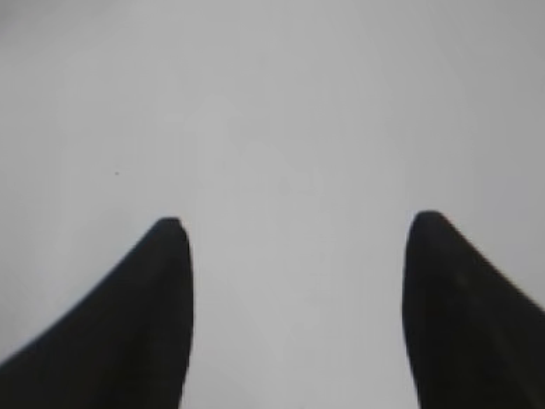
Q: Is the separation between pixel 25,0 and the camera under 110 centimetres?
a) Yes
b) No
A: a
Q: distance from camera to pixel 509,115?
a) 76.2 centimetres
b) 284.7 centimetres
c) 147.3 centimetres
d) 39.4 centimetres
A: d
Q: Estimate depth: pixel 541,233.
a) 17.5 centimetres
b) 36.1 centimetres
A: b
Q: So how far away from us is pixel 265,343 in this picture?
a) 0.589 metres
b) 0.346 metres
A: b
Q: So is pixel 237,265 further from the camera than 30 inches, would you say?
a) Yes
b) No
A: b
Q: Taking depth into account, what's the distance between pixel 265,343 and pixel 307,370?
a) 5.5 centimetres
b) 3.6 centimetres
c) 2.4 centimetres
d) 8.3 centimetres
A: c
